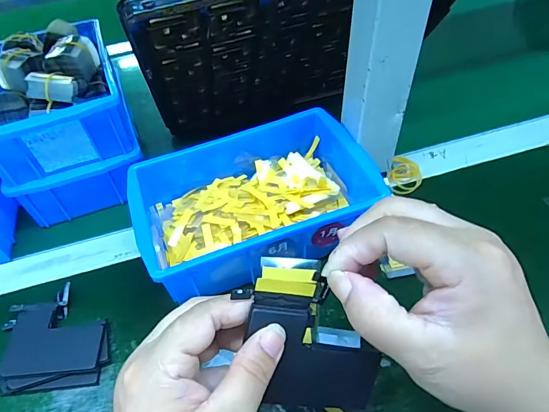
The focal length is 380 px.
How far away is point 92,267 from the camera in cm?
34.9

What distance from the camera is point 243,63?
383mm

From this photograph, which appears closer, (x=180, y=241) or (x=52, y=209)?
(x=180, y=241)

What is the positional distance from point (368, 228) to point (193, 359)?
0.098 m

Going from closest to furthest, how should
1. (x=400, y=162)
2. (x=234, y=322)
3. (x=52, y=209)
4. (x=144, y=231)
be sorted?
(x=234, y=322), (x=144, y=231), (x=52, y=209), (x=400, y=162)

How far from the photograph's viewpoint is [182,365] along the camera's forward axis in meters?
0.162

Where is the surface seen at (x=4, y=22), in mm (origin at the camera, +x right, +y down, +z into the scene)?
(-594, -402, 834)

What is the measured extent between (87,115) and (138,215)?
0.340 ft

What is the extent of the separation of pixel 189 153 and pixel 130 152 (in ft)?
0.194

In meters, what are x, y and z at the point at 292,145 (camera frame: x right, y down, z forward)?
(0.017, -0.061, 0.402)

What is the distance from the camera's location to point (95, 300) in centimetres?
33.5

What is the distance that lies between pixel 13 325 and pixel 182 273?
158 millimetres

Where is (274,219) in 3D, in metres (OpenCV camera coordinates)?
(-0.001, 0.013, 0.345)

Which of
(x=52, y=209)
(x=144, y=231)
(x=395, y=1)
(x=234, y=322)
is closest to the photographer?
(x=234, y=322)

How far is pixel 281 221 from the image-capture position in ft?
1.128

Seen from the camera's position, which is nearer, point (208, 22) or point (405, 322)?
point (405, 322)

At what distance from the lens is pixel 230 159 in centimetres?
38.4

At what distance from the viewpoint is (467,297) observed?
15.5 centimetres

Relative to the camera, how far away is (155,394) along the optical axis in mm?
152

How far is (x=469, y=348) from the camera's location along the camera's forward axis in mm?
153

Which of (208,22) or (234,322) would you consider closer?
(234,322)

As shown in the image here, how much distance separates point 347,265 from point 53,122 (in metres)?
0.287

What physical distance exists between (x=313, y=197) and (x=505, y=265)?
0.692 ft
